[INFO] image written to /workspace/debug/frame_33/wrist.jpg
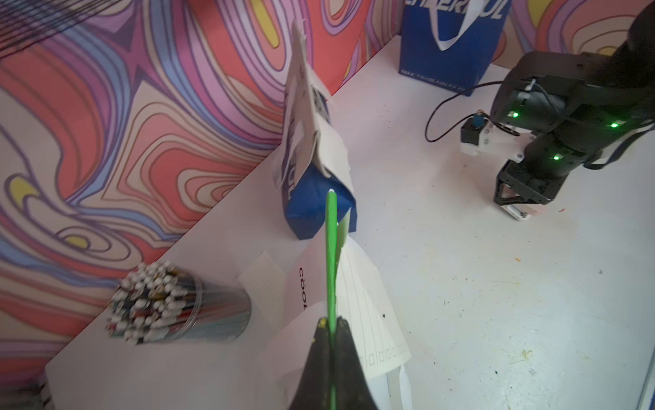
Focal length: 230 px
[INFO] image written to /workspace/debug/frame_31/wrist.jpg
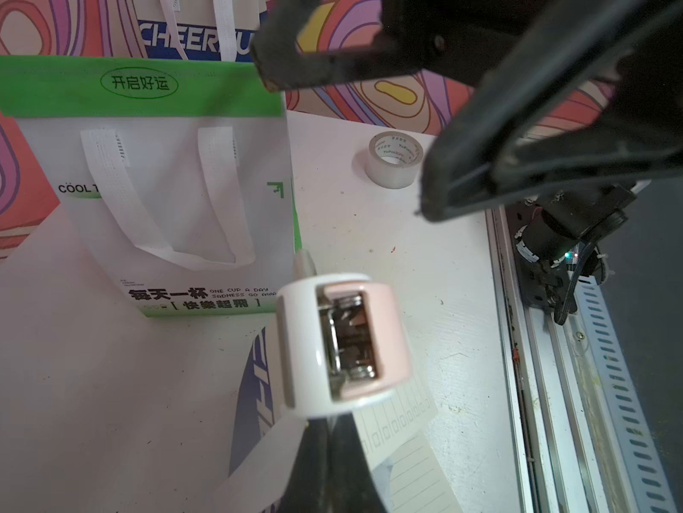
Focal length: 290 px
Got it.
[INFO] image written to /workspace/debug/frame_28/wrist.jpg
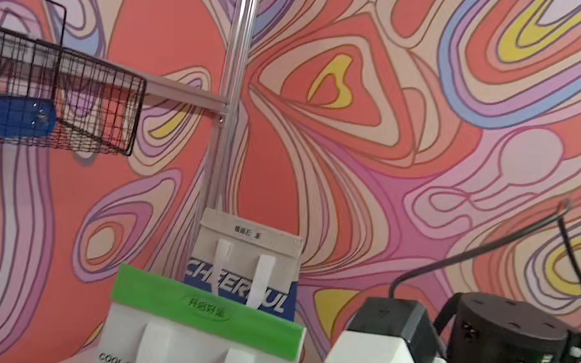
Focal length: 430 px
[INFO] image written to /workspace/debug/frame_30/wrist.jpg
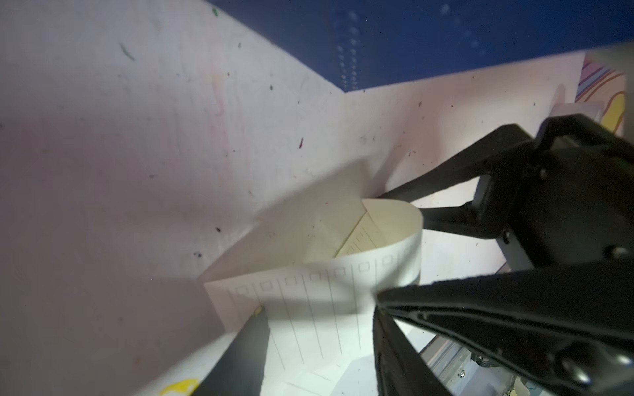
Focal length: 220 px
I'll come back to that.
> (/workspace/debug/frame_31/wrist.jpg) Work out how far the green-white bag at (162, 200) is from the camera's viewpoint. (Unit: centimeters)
The photo places the green-white bag at (162, 200) at a depth of 23.6cm.
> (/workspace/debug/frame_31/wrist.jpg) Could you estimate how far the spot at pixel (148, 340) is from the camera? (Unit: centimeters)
The spot at pixel (148, 340) sits 34.8cm from the camera.
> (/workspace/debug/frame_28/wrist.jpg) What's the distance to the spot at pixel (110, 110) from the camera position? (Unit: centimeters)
The estimated depth of the spot at pixel (110, 110) from the camera is 69.2cm.
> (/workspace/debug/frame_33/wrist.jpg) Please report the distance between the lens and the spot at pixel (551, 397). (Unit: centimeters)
The depth of the spot at pixel (551, 397) is 30.6cm.
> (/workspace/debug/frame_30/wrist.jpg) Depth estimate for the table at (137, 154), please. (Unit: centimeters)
The table at (137, 154) sits 6.6cm from the camera.
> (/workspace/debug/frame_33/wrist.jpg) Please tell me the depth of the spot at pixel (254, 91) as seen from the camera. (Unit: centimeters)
The z-distance from the camera to the spot at pixel (254, 91) is 49.0cm.
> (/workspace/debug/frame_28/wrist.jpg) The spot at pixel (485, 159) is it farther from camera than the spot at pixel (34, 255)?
Yes
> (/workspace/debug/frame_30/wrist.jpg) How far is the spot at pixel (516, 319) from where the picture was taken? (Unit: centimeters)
Along the camera's viewing axis, the spot at pixel (516, 319) is 8.1cm out.
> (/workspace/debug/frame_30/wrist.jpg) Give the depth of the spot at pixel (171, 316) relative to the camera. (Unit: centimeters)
By my estimate, the spot at pixel (171, 316) is 8.2cm from the camera.
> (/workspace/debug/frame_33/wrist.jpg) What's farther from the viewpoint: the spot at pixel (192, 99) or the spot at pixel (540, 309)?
Of the pair the spot at pixel (192, 99) and the spot at pixel (540, 309), the one farther out is the spot at pixel (192, 99).
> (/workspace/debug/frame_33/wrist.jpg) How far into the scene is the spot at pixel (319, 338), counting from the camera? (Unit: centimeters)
The distance from the camera to the spot at pixel (319, 338) is 8.2cm.
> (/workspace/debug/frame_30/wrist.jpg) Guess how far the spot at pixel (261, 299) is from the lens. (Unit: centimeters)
The spot at pixel (261, 299) lies at roughly 9.7cm from the camera.
